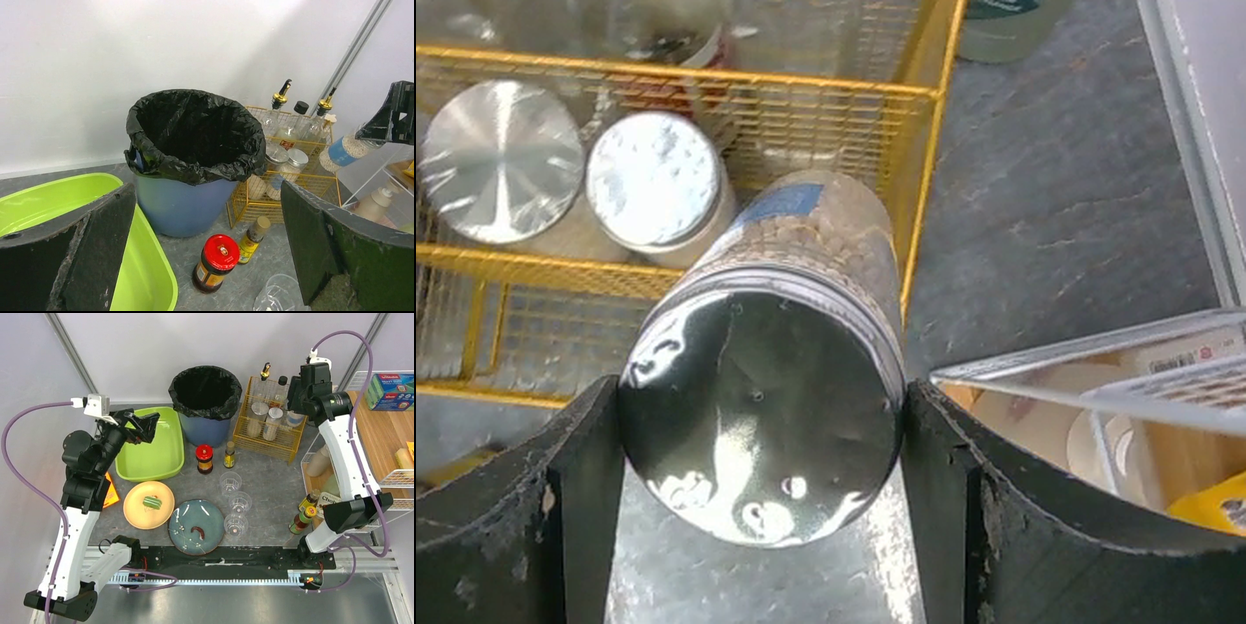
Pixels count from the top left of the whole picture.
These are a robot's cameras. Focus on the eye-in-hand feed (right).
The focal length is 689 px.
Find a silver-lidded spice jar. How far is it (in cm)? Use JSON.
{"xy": [760, 417], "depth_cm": 12.8}
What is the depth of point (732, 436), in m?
0.130
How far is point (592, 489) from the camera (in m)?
0.106
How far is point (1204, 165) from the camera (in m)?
0.478
